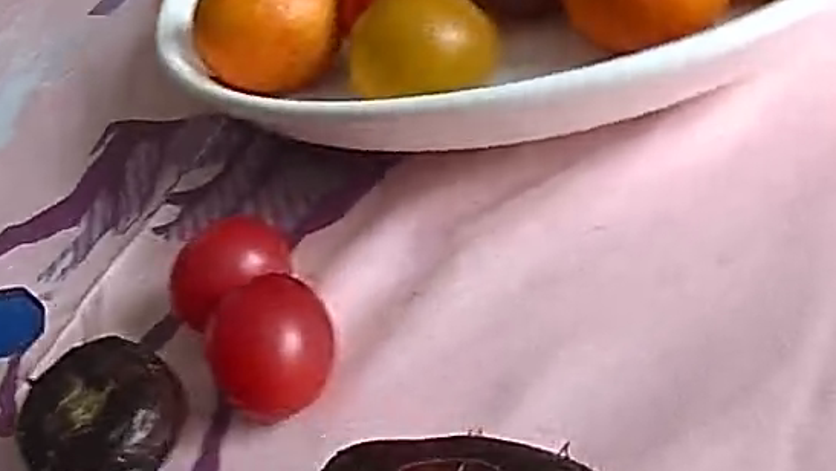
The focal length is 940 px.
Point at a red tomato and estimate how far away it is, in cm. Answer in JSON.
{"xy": [272, 335], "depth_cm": 19.3}
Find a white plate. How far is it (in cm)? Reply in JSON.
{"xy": [552, 87], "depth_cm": 19.6}
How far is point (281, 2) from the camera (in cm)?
25.6
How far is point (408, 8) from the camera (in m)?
0.231
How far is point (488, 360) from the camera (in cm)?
20.0
